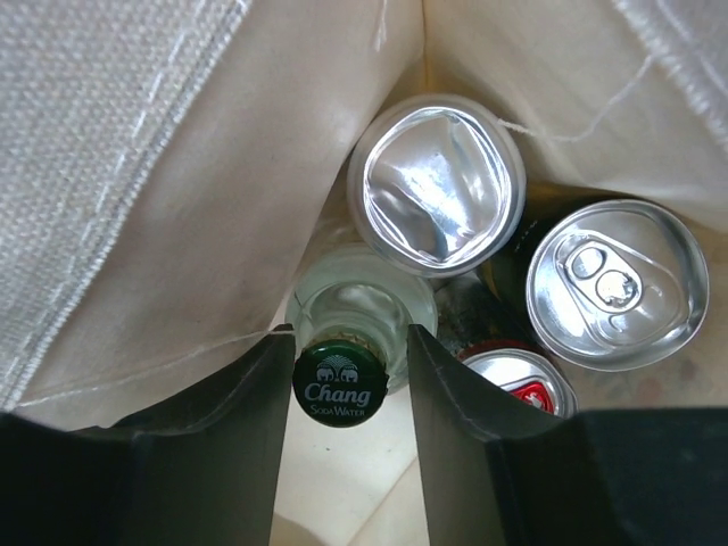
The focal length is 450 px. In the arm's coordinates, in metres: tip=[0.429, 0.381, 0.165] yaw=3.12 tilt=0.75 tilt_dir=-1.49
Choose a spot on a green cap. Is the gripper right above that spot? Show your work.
Green cap: at (339, 378)
Spot straight below the gripper: (348, 334)
Offset right in the image ≈ 0.000 m
Offset up in the image ≈ -0.006 m
Image right, in the arm's axes = (cos(yaw), sin(yaw)) = (cos(3.12), sin(3.12)) = (-1.000, 0.022)
Image up, in the arm's axes = (-sin(yaw), cos(yaw)) = (-0.022, -1.000)
Move = offset right * image right + offset up * image up = 0.000 * (-1.000, 0.022) + (-0.006) * (-0.022, -1.000) = (0.000, 0.006) m
New position = tip + move = (0.429, 0.381) + (0.000, 0.006) = (0.429, 0.387) m
Distance to move = sqrt(0.000^2 + 0.006^2) = 0.006 m
Lined up (within 0.02 m)? 0.006 < 0.02, so yes
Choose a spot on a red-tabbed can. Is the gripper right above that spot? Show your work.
Red-tabbed can: at (476, 329)
Spot straight below the gripper: (348, 334)
Offset right in the image ≈ 0.046 m
Offset up in the image ≈ -0.007 m
Image right, in the arm's axes = (cos(yaw), sin(yaw)) = (cos(3.12), sin(3.12)) = (-1.000, 0.022)
Image up, in the arm's axes = (-sin(yaw), cos(yaw)) = (-0.022, -1.000)
Move = offset right * image right + offset up * image up = 0.046 * (-1.000, 0.022) + (-0.007) * (-0.022, -1.000) = (-0.046, 0.008) m
New position = tip + move = (0.429, 0.381) + (-0.046, 0.008) = (0.383, 0.389) m
Distance to move = sqrt((-0.046)^2 + 0.008^2) = 0.047 m
Lined up (within 0.02 m)? 0.047 >= 0.02, so no
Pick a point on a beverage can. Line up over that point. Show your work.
Beverage can: at (436, 176)
Spot straight below the gripper: (348, 334)
Offset right in the image ≈ 0.028 m
Offset up in the image ≈ 0.050 m
Image right, in the arm's axes = (cos(yaw), sin(yaw)) = (cos(3.12), sin(3.12)) = (-1.000, 0.022)
Image up, in the arm's axes = (-sin(yaw), cos(yaw)) = (-0.022, -1.000)
Move = offset right * image right + offset up * image up = 0.028 * (-1.000, 0.022) + 0.050 * (-0.022, -1.000) = (-0.029, -0.049) m
New position = tip + move = (0.429, 0.381) + (-0.029, -0.049) = (0.400, 0.332) m
Distance to move = sqrt((-0.029)^2 + (-0.049)^2) = 0.057 m
Lined up before the move (within 0.02 m)? 0.057 >= 0.02, so no
